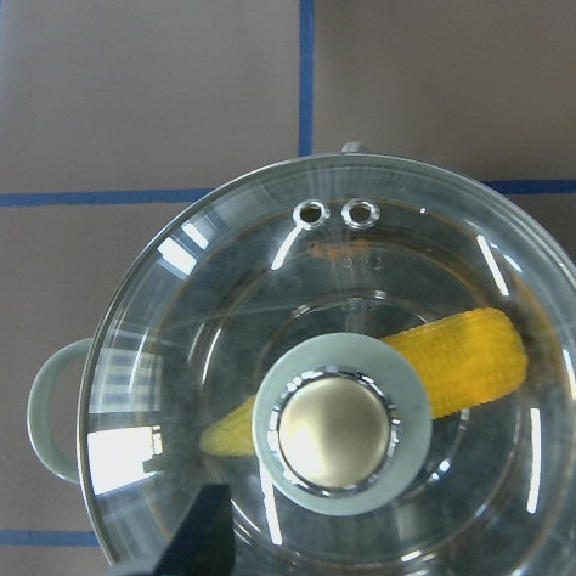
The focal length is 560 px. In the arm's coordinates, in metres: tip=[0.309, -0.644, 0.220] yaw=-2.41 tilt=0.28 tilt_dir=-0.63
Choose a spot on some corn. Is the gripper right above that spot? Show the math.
Corn: pixel (467, 356)
Where the gripper would land: (399, 468)
Error right in the picture ≈ 0.036 m
Error up in the picture ≈ 0.043 m
Picture right, in the arm's axes = (cos(yaw), sin(yaw)) = (cos(-2.41), sin(-2.41)) = (-0.744, -0.668)
Picture up, in the arm's axes = (-sin(yaw), cos(yaw)) = (0.668, -0.744)
Move = error right × picture right + error up × picture up = 0.036 × (-0.744, -0.668) + 0.043 × (0.668, -0.744) = (0.002, -0.056) m
New position = tip + move = (0.309, -0.644) + (0.002, -0.056) = (0.311, -0.700) m
Distance to move = √(0.002² + (-0.056)²) = 0.056 m
Lined up (within 0.02 m)? 0.056 ≥ 0.02, so no
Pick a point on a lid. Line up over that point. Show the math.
Lid: pixel (323, 254)
Where the gripper would land: (399, 468)
Error right in the picture ≈ -0.039 m
Error up in the picture ≈ 0.102 m
Picture right, in the arm's axes = (cos(yaw), sin(yaw)) = (cos(-2.41), sin(-2.41)) = (-0.744, -0.668)
Picture up, in the arm's axes = (-sin(yaw), cos(yaw)) = (0.668, -0.744)
Move = error right × picture right + error up × picture up = -0.039 × (-0.744, -0.668) + 0.102 × (0.668, -0.744) = (0.097, -0.050) m
New position = tip + move = (0.309, -0.644) + (0.097, -0.050) = (0.406, -0.694) m
Distance to move = √(0.097² + (-0.050)²) = 0.109 m
Lined up already (within 0.02 m)? 0.109 ≥ 0.02, so no
